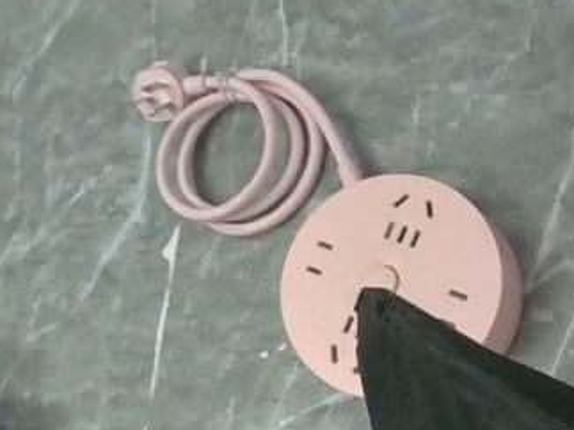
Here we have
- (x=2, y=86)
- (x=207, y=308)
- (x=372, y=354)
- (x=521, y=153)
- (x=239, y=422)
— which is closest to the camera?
(x=372, y=354)

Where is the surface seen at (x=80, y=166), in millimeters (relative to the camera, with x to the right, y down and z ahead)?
(-141, -33, 510)

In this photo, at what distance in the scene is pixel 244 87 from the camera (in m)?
0.43

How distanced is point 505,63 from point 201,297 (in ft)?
0.64

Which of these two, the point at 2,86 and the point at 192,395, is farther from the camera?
the point at 2,86

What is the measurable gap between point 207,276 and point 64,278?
4.44 inches

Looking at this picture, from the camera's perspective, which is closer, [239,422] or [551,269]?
[551,269]

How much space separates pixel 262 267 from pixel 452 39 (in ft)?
0.49

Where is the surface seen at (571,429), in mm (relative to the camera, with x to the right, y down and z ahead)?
(29, 22, 86)

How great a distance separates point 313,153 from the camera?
41.5 cm

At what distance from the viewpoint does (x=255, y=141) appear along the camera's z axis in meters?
0.44

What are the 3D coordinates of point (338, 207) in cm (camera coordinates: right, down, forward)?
(2.2, -0.4, 37.0)

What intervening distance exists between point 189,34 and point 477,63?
0.19 meters

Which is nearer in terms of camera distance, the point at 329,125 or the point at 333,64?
the point at 329,125

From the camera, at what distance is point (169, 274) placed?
444 millimetres

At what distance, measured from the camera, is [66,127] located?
53.0 centimetres

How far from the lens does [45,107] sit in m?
0.55

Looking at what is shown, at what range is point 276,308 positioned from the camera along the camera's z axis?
40.4 cm

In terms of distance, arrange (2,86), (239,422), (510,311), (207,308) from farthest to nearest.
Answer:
(2,86) > (207,308) > (239,422) > (510,311)

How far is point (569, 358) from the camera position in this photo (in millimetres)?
331

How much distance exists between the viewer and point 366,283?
35.1 centimetres

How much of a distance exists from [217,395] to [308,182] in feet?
0.40

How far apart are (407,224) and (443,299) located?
3.7 cm
